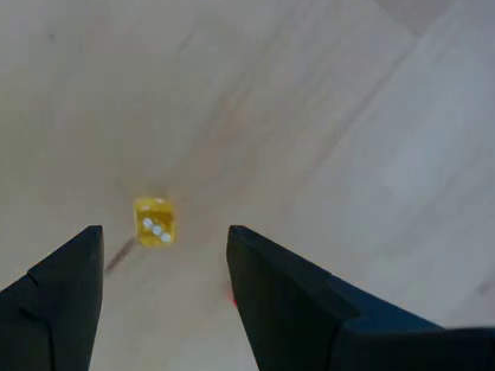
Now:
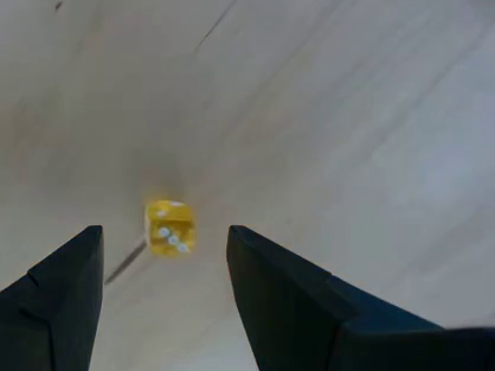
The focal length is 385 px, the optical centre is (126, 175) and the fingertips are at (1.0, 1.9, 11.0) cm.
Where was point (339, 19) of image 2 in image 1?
[287, 38]
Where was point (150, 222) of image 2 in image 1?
[137, 215]
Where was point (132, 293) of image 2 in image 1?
[126, 285]
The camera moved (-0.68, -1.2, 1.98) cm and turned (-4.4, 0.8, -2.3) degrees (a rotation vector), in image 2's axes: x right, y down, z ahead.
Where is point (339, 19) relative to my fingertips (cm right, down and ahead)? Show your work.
Match in image 1: (287, 38)
Lens distortion: small
Corrected for the turn = (287, 38) rotated by (4.4, -0.8, 2.3) degrees = (292, 11)
Parallax in x = 292 - 339 = -47 px
Pixels from centre = 292 - 126 = 166 px
Depth = (focal length * move right - pixels from centre * move ahead) / parallax = (385 * (-0.68) - 166 * 1.98) / (-47) = (-261.8 - 328.68) / (-47) = -590.48 / (-47) = 12.6 cm
Right of the camera = (x - centre x) * depth / focal length = (339 - 126) * 12.6 / 385 = 7.0 cm
Down from the camera = (y - centre y) * depth / focal length = (19 - 175) * 12.6 / 385 = -5.1 cm
Offset = (right, down, depth) - fingertips = (7.0, -5.1, 12.6) - (1.0, 1.9, 11.0) = (6.0, -7.0, 1.6) cm
Between the fingers? no
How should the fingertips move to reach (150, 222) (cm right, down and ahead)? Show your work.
Match in image 1: (137, 215)
Lens distortion: small
Corrected for the turn = (137, 215) rotated by (4.4, -0.8, 2.3) degrees = (131, 186)
Parallax in y = 186 - 222 = -36 px
Pixels from centre = 186 - 175 = 11 px
Depth = (focal length * move down - pixels from centre * move ahead) / parallax = (385 * (-1.2) - 11 * 1.98) / (-36) = (-462 - 21.78) / (-36) = -483.78 / (-36) = 13.4 cm
Right of the camera = (x - centre x) * depth / focal length = (150 - 126) * 13.4 / 385 = 0.8 cm
Down from the camera = (y - centre y) * depth / focal length = (222 - 175) * 13.4 / 385 = 1.6 cm
Offset = (right, down, depth) - fingertips = (0.8, 1.6, 13.4) - (1.0, 1.9, 11.0) = (-0.2, -0.3, 2.4) cm
Between the fingers? no
